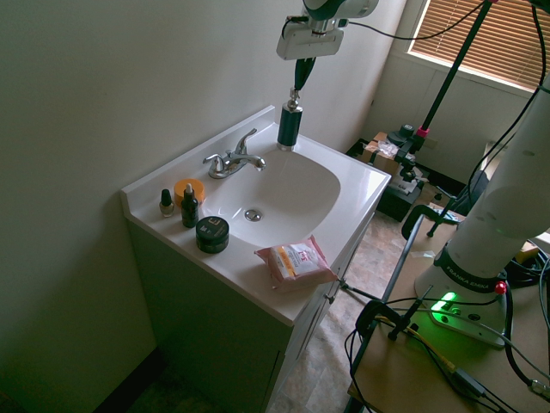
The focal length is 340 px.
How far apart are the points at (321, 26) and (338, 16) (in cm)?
11.0
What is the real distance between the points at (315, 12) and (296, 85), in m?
0.281
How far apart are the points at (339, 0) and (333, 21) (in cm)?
18.4
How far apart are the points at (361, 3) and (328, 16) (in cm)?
8.1
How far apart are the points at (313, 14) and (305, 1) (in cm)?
2.9
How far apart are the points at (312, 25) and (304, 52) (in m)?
0.070
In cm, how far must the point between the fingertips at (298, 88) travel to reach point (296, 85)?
1.2
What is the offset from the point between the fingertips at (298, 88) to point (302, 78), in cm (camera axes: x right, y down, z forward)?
0.7, -1.5, -3.4
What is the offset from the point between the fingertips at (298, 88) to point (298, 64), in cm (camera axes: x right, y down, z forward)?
-0.4, -4.3, -5.6
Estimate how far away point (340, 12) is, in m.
0.700
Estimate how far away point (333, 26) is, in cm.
83.7
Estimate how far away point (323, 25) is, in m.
0.816
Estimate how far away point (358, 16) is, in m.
0.754
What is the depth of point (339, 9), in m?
0.688
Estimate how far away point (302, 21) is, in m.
0.815
